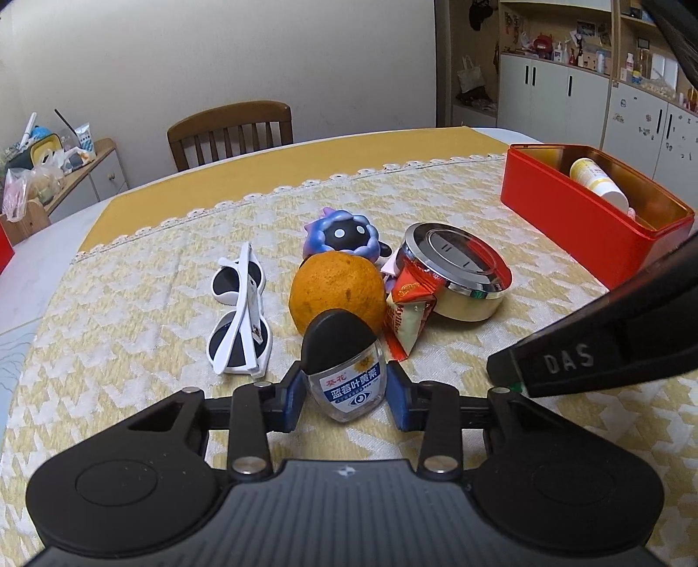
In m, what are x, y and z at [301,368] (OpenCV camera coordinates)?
(-0.018, 0.032, 0.132)

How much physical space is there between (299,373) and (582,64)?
257.0cm

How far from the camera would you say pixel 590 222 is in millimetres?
205

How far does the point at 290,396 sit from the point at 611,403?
0.177 metres

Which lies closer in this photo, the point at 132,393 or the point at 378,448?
the point at 378,448

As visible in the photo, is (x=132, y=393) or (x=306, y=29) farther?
(x=306, y=29)

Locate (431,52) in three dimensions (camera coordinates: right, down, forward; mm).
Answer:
(347, -972, 1035)

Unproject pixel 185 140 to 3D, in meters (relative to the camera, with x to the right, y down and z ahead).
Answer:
(-0.551, -0.517, 0.938)

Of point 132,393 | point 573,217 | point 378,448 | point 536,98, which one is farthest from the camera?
point 536,98

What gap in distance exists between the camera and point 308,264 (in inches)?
6.60

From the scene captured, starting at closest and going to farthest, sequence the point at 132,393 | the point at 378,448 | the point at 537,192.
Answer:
the point at 378,448
the point at 132,393
the point at 537,192

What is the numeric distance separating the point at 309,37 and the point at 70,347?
1.152 meters

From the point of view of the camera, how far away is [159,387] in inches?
6.63

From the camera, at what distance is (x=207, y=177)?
42.2 centimetres

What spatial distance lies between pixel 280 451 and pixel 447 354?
0.103 metres

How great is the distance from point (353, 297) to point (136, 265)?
0.240 m

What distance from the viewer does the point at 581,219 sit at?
21.4 cm

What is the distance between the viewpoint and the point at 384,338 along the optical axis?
7.24 inches

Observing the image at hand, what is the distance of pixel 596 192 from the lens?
0.810 ft

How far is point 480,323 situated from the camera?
0.191 m

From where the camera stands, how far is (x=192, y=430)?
0.072 metres

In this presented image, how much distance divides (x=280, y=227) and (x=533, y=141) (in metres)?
0.533

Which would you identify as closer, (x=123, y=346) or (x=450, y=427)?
(x=450, y=427)
